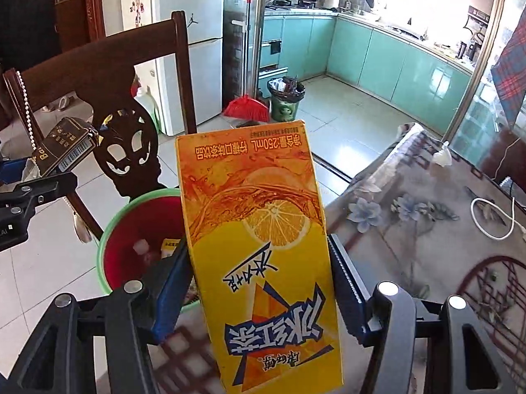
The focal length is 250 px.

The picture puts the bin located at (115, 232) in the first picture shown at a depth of 40.2 cm.
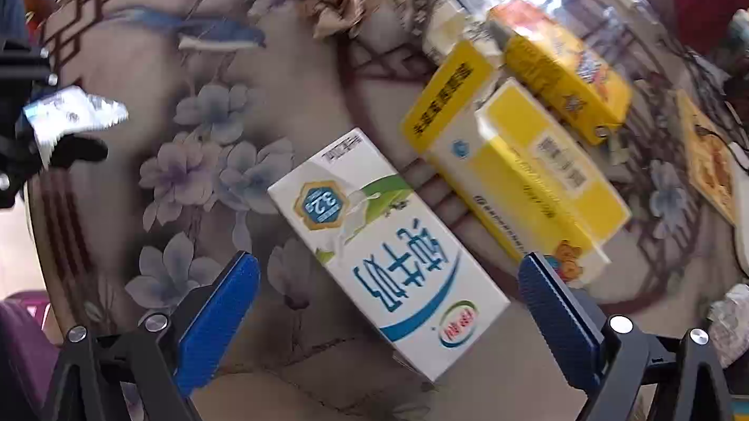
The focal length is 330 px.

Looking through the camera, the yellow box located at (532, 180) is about 15.7 cm away.
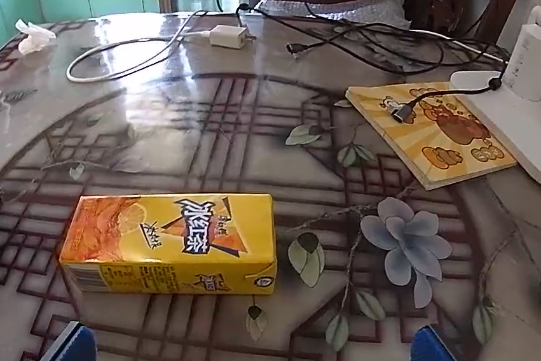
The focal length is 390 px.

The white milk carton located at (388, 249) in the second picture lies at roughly 13.3 cm from the camera.
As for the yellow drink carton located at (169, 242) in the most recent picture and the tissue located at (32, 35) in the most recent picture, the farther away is the tissue.
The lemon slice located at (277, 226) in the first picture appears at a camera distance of 9.9 cm.
